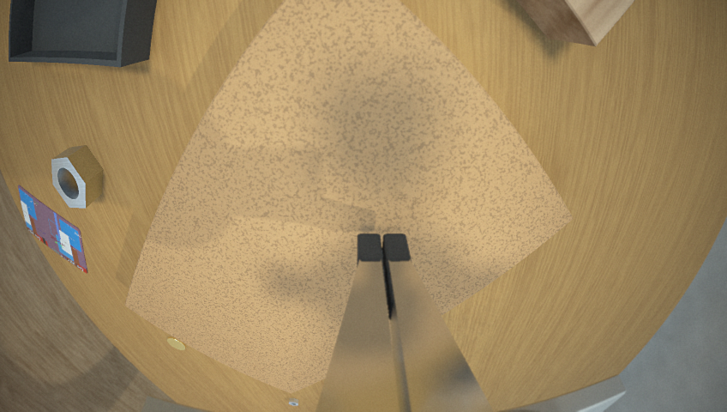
<question>How far left or right of the fingertips is the coin (millimeters)?</question>
<answer>left 172</answer>
<question>The spot at [60, 220] sideways from the fingers: how far (millimeters)?</question>
<answer>left 233</answer>
<question>what correction lines the end effector up with the nut located at [82, 173]? horizontal and vertical
In millimeters, please.</question>
<answer>left 157 / up 26</answer>
<question>Is the closest approach of the TCP's axis to the box located at [328, 173] within 10 millimetres? Write 1 for yes and 0 for no.</question>
<answer>0</answer>
<question>Figure out whether the nut located at [293, 402] lies left or right of the hand.</question>
<answer>left</answer>
<question>The gripper tips — how far from the card (millimeters)? Digits only.</question>
<answer>258</answer>
<question>What is the current distance between the fingertips and the spot at [325, 312] (millimeters)? Digits only.</question>
<answer>63</answer>
